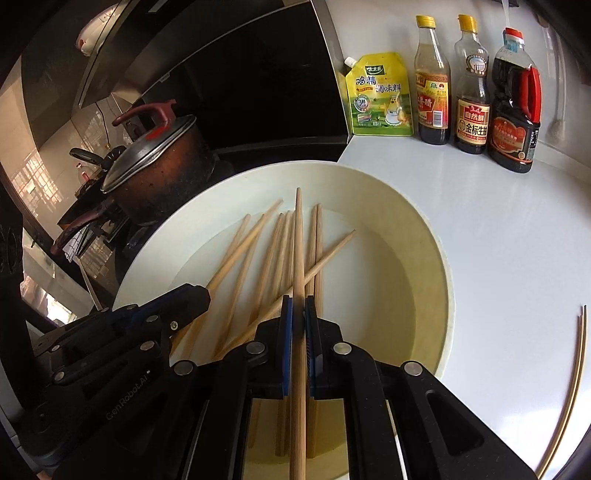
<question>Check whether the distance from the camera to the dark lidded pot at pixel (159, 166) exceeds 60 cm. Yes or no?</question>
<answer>No.</answer>
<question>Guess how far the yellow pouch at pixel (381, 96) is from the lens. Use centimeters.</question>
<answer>33.9 cm.</answer>
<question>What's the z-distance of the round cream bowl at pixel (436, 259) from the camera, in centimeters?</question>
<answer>Roughly 11.9 cm.</answer>
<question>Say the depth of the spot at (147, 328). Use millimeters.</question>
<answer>Around 88 mm.</answer>
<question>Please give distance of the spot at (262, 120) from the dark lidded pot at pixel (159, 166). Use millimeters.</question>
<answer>That's roughly 288 mm.</answer>
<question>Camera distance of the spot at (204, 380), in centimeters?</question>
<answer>The depth is 6.6 cm.</answer>
